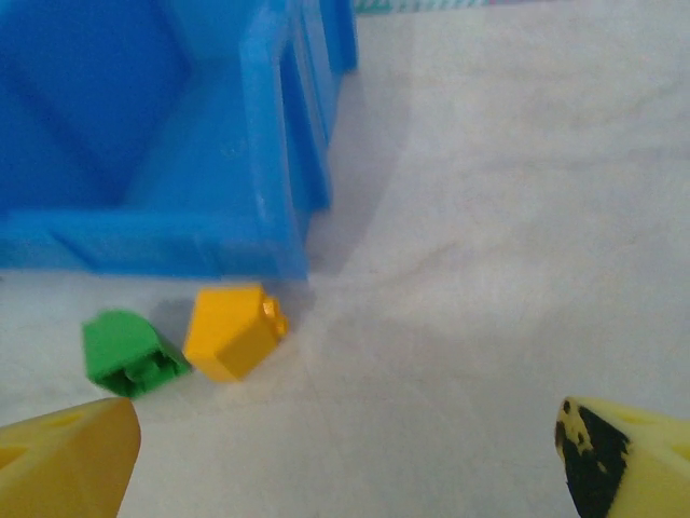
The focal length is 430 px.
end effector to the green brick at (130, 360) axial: 70 mm
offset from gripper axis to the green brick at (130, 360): 88 mm to the left, 42 mm down
